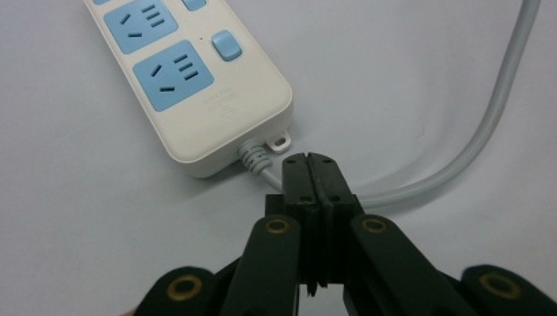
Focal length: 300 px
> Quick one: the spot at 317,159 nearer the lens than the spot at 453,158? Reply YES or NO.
YES
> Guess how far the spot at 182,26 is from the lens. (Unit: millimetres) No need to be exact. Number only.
168
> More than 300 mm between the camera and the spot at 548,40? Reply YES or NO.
NO
